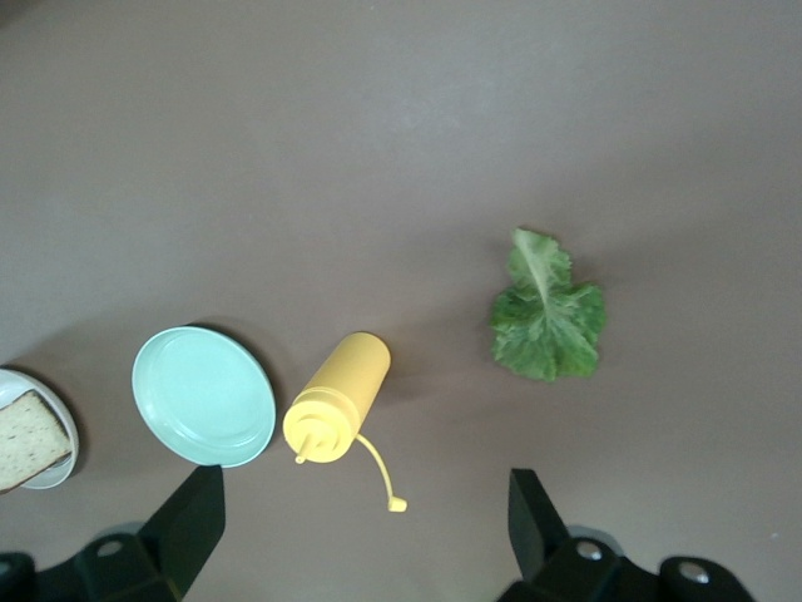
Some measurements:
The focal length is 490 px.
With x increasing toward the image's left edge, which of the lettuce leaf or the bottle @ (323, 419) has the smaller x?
the lettuce leaf
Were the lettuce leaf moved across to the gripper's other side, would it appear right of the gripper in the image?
no
